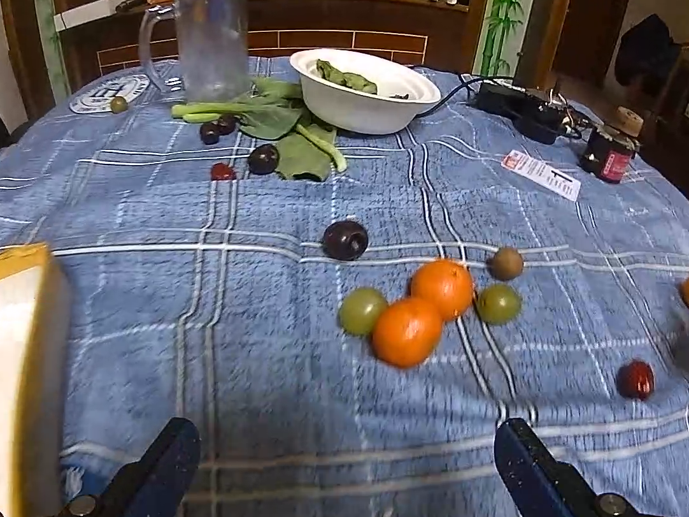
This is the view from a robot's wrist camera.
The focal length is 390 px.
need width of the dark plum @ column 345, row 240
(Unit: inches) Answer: Approximately 1.1 in
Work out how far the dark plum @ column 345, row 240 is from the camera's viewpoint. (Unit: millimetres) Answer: Approximately 232 mm
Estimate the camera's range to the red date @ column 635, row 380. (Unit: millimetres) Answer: Approximately 184 mm
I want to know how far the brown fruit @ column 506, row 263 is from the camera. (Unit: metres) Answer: Approximately 0.238 m
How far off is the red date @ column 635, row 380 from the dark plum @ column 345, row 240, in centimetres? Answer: Approximately 19.7 cm
